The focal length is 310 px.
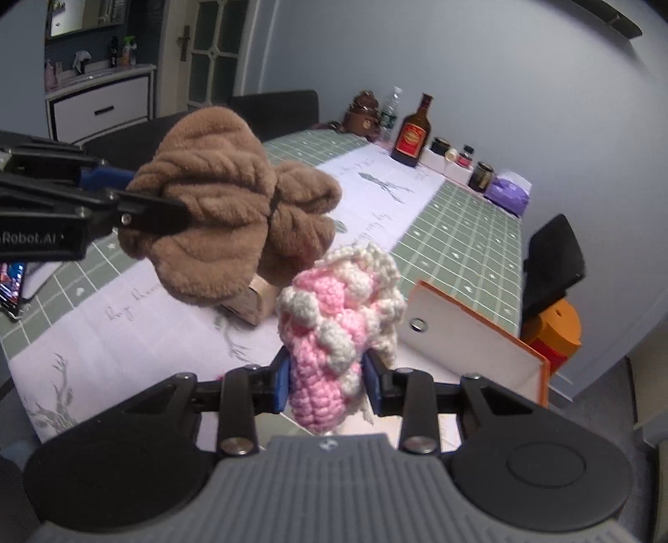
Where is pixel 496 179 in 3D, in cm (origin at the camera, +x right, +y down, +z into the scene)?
(57.9, -35.3, 93.8)

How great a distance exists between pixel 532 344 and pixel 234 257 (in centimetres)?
108.4

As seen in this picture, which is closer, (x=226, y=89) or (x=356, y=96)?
(x=356, y=96)

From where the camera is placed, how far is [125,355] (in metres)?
0.328

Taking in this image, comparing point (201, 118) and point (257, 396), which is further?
point (201, 118)

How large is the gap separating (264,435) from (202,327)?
16.5 centimetres

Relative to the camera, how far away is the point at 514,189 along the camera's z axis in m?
0.910

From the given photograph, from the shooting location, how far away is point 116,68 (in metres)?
1.386

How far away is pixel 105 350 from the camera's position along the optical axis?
32.3 centimetres

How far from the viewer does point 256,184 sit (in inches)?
6.52

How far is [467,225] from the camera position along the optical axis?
2.558ft

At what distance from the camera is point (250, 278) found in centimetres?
15.0

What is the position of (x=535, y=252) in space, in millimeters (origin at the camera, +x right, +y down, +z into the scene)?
(605, -83, 779)

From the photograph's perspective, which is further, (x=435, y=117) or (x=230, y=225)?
(x=435, y=117)

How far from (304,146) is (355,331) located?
87.9 cm

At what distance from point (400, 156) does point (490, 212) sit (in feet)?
1.146

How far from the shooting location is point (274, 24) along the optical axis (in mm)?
1029

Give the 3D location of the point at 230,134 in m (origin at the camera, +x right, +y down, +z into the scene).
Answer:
(-0.062, -0.091, 0.172)

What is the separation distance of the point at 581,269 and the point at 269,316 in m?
0.658

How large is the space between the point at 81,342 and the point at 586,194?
140.9cm

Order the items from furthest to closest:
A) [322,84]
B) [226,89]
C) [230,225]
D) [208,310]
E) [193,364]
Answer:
[226,89], [322,84], [208,310], [193,364], [230,225]

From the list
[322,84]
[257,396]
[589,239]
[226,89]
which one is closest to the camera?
[257,396]

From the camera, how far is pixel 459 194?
3.034ft
